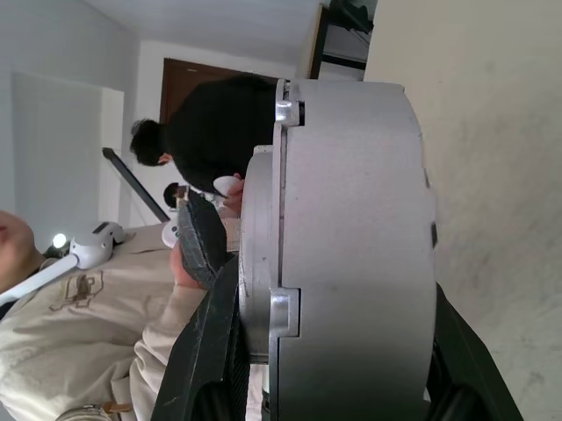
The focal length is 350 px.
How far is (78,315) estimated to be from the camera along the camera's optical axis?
692mm

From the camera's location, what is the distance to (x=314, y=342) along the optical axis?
0.192 ft

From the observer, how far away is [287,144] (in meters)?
0.065

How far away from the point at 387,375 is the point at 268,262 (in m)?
0.029

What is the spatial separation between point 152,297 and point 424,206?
2.479 ft

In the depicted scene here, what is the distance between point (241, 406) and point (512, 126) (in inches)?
10.28

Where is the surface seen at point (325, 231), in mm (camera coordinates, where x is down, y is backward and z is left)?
(4, -60, -8)

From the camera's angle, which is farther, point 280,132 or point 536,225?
point 536,225

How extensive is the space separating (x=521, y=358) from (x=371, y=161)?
0.710ft

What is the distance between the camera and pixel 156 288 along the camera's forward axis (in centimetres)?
75.4

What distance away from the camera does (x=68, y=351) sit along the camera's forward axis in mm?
631

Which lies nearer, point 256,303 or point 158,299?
point 256,303

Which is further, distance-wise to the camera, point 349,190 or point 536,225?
point 536,225

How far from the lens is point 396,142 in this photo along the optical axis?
0.064 meters

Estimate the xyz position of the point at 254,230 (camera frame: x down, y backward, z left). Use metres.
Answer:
(0.004, -0.071, 0.004)

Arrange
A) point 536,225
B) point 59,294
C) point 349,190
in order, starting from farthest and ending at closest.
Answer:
point 59,294 → point 536,225 → point 349,190

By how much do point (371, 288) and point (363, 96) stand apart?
0.131ft

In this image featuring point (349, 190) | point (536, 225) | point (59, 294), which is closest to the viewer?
point (349, 190)

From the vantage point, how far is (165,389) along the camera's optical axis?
0.061 m

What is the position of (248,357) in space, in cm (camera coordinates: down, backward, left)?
(3.2, -7.4, 0.6)

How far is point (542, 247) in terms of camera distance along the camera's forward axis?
0.201 meters

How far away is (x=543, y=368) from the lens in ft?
0.619

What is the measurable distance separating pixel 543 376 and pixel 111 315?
712mm
